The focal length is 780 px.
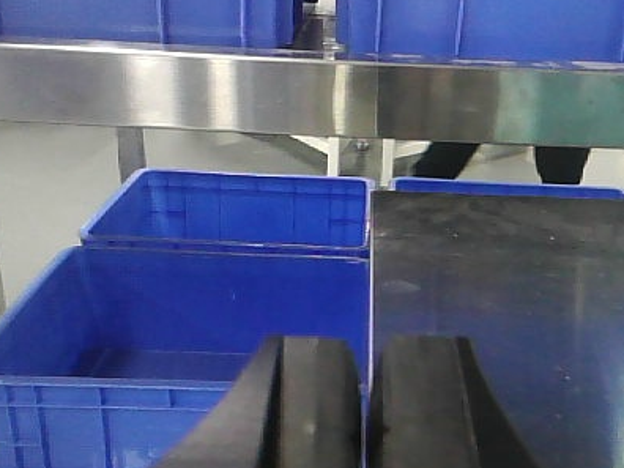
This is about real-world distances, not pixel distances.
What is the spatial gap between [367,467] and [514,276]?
0.41 meters

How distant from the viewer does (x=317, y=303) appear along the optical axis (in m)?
1.04

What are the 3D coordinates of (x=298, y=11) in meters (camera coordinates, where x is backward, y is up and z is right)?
(-0.697, 0.200, -0.012)

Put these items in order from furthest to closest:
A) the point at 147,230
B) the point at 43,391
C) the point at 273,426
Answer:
1. the point at 147,230
2. the point at 43,391
3. the point at 273,426

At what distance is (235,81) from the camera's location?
0.57 meters

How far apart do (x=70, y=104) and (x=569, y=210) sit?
1.276 feet

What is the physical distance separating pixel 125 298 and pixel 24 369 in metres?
0.17

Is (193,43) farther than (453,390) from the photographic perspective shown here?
Yes

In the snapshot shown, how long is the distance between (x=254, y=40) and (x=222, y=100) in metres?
0.08

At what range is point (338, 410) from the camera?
0.10 meters

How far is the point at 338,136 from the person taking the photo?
1.902 ft

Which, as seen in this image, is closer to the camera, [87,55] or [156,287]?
[87,55]

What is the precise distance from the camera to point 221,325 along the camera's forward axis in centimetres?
104.9

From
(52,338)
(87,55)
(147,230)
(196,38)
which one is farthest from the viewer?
(147,230)

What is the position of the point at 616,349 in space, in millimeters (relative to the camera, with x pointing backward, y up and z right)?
(-411, -61, 162)

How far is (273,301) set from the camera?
3.384ft

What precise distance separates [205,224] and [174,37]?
0.62m

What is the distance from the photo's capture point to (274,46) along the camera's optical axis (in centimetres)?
62.5

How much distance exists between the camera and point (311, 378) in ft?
0.36

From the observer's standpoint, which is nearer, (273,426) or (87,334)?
(273,426)

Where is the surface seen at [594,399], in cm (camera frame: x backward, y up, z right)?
(-36.9, -7.9, 13.5)

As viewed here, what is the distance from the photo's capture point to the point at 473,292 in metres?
0.47

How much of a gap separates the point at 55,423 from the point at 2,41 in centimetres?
40.6
